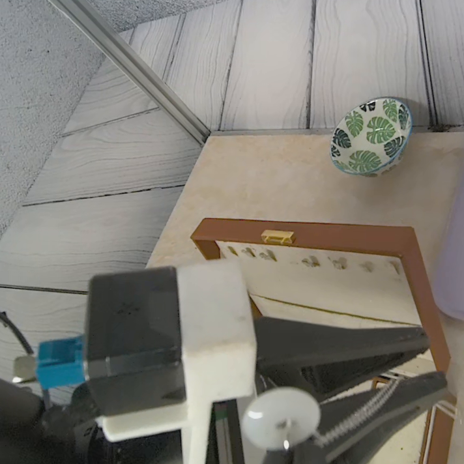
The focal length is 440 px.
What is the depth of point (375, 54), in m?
0.599
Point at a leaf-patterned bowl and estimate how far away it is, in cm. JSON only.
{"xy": [375, 128], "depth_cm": 66.7}
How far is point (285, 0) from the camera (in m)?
0.597
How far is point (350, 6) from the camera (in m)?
0.565
